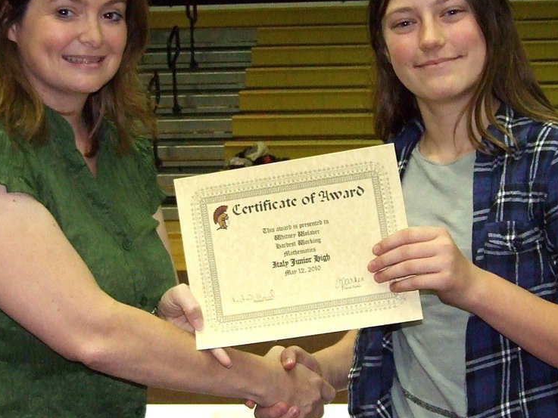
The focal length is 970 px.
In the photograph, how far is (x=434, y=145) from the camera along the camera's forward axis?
157 centimetres

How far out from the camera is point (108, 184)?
5.35ft

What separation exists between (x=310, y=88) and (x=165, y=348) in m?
9.64

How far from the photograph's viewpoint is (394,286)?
138cm

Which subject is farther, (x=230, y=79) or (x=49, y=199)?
(x=230, y=79)

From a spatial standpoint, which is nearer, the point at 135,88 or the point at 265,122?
the point at 135,88

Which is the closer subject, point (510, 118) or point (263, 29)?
point (510, 118)

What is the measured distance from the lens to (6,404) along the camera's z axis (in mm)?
1419

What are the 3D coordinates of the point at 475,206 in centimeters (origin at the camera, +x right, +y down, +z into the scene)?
(29, 0, 142)

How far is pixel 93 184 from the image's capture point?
5.13 ft

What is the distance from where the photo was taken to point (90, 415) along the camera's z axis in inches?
58.8

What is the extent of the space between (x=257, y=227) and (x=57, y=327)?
12.8 inches

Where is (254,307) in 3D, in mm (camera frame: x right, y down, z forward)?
(-38, 149, 1467)

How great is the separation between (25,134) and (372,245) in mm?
546

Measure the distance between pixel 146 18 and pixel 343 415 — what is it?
42.2 inches

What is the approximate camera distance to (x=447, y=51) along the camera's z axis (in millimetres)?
1458

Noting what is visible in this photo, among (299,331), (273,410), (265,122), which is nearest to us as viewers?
(299,331)

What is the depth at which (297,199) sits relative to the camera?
4.74ft

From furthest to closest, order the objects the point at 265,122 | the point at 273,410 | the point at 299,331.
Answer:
the point at 265,122 > the point at 273,410 > the point at 299,331

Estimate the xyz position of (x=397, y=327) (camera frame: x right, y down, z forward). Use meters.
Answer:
(0.19, 0.19, 1.52)

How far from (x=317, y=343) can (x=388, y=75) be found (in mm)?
3389

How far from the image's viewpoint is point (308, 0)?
12027mm

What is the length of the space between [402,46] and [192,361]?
0.59 metres
